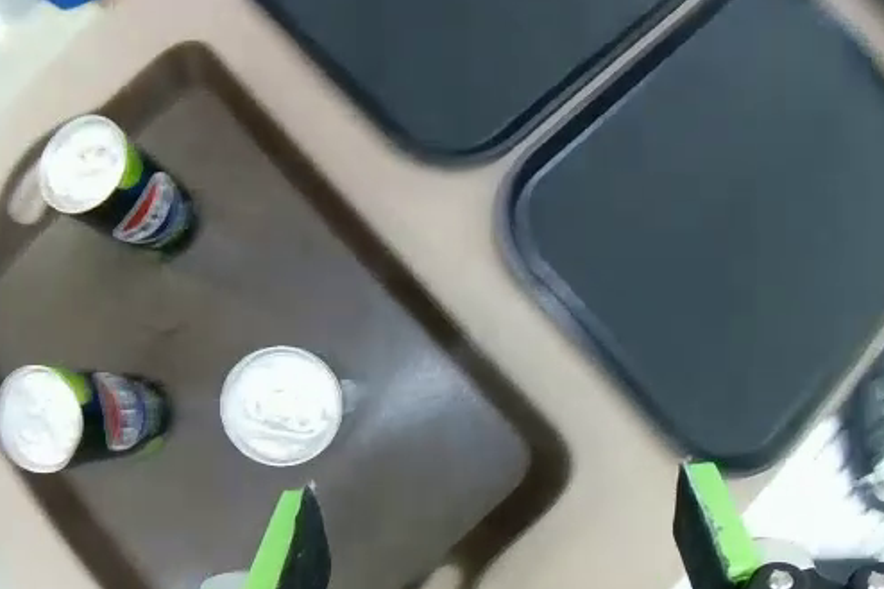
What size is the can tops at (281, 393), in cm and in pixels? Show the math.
True span: about 5.2 cm
Endpoints: (281, 346), (281, 466)
Apparent span = 466 - 346 = 120 px
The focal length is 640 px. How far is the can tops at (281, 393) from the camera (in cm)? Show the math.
Distance = focal length * true span / apparent span = 640 * 5.2 / 120 = 27.7 cm
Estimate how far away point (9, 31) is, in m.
0.390
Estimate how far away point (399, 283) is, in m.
0.394
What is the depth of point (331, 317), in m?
0.389
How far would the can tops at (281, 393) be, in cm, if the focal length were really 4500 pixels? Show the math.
Distance = focal length * true span / apparent span = 4500 * 5.2 / 120 = 195.0 cm
